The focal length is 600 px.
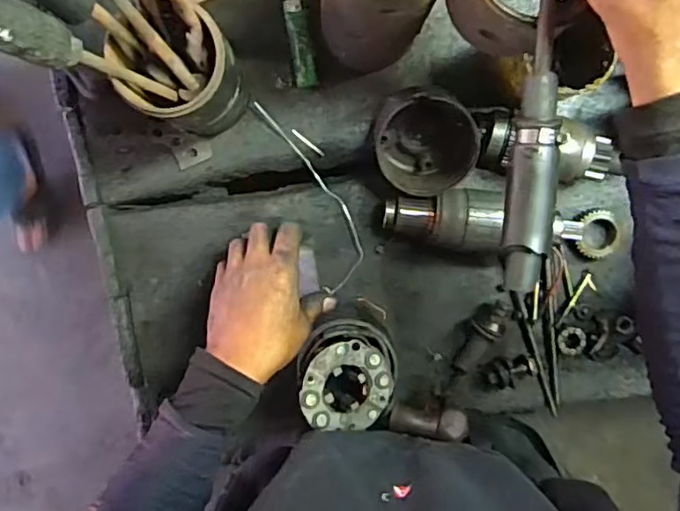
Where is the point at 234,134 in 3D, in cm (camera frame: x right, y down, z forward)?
(-10.2, -11.7, 58.5)

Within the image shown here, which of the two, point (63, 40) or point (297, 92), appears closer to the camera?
point (63, 40)

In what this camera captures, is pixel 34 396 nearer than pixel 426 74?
No

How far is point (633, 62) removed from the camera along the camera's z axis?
301 millimetres

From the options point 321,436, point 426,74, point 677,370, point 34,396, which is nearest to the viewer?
point 677,370

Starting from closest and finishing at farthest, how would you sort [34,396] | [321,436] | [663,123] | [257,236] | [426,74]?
1. [663,123]
2. [321,436]
3. [257,236]
4. [426,74]
5. [34,396]

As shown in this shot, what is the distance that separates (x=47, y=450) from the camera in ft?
5.068

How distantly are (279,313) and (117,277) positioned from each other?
0.202m

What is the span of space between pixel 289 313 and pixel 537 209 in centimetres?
22.1

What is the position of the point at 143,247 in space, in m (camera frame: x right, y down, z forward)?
(-0.194, -0.008, 0.596)

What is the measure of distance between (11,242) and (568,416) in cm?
139.5

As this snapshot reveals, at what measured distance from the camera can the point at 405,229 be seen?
565 mm

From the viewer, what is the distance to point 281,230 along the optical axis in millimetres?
529

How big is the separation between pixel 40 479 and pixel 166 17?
149.8 centimetres

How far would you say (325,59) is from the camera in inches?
22.39

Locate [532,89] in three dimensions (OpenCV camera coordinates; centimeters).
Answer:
(11.1, -9.6, 34.9)

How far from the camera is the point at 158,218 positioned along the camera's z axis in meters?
0.594

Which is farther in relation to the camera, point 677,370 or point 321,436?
point 321,436

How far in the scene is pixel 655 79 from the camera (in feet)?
0.976

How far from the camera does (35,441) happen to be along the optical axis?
1.537 m

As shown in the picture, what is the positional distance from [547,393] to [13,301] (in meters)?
1.278

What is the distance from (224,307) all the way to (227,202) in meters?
0.145

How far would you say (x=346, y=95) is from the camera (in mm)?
574
